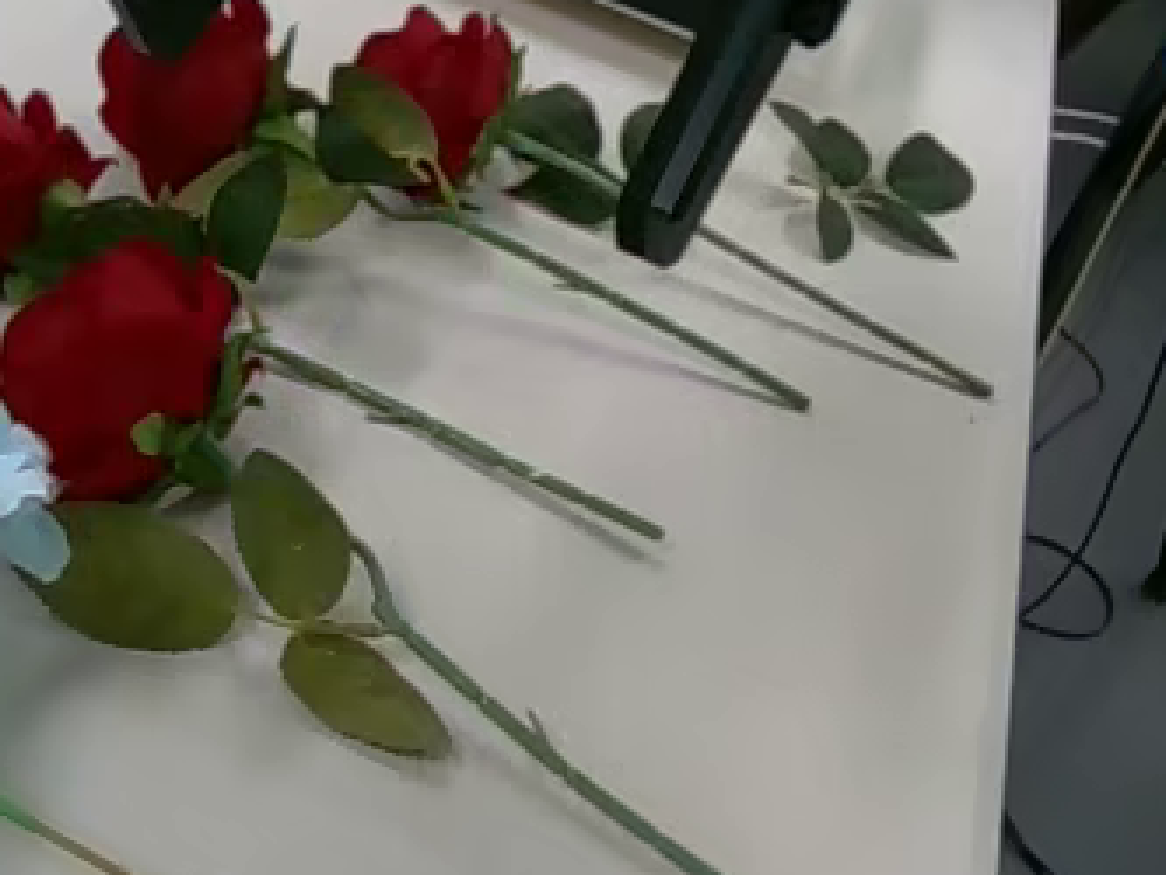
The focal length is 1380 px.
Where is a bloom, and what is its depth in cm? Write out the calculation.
Position in the image: (180, 120)
Endpoints: (105, 126), (267, 70)
Apparent span = sqrt((267 - 105)**2 + (126 - 70)**2) = 171 px
Real span ~ 6.8 cm
Depth = focal length * real span / apparent span = 1380 * 6.8 / 171 = 54.9 cm
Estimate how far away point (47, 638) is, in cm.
40.5
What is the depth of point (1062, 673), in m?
1.708
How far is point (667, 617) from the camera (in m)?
0.475
